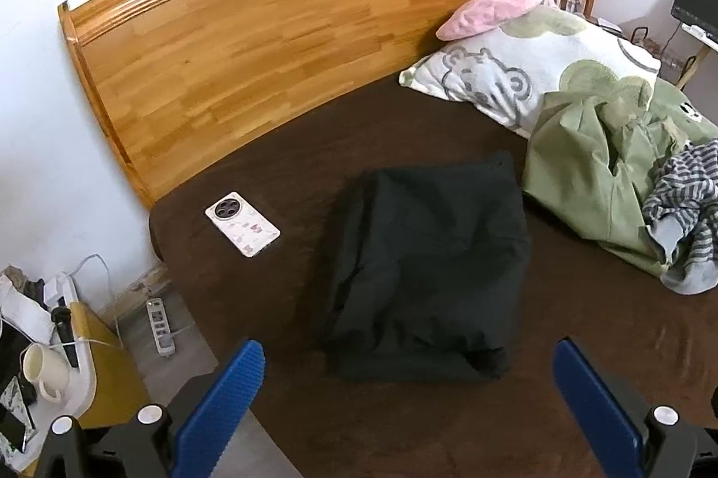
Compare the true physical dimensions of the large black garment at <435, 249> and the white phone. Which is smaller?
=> The white phone
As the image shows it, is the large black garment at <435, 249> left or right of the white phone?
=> Right
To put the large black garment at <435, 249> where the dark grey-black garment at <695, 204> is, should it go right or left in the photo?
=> Right
